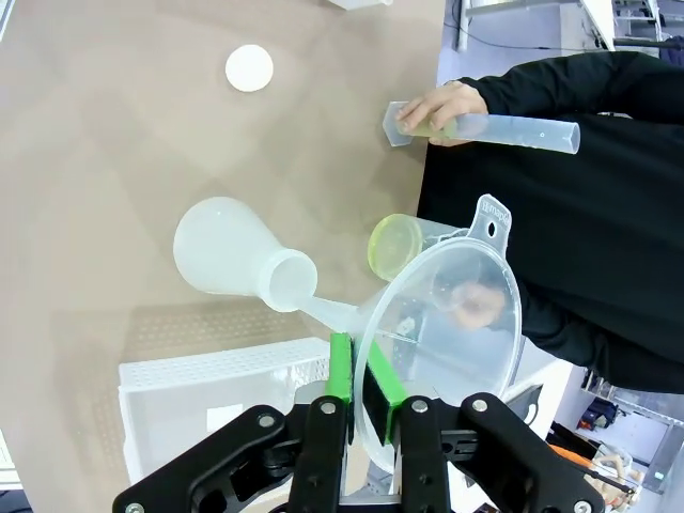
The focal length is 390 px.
Question: How far does the spot at pixel (135, 412) sit from the spot at pixel (624, 333)? Report lengths in millimetres.
Answer: The direct distance between the spot at pixel (624, 333) and the spot at pixel (135, 412) works out to 657 millimetres.

Question: How far does the spot at pixel (541, 31) sit from the spot at pixel (230, 17)? Report lengths in millimetres.
Answer: The direct distance between the spot at pixel (230, 17) and the spot at pixel (541, 31) works out to 3192 millimetres.

Question: How far does the spot at pixel (550, 262) sit from the spot at pixel (95, 385)? Report lengths in millimetres.
Answer: The direct distance between the spot at pixel (95, 385) and the spot at pixel (550, 262) works out to 609 millimetres.

Question: How far back from the lens is the spot at pixel (448, 332)? Report lengths in millimetres.
Answer: The photo places the spot at pixel (448, 332) at a depth of 193 millimetres.

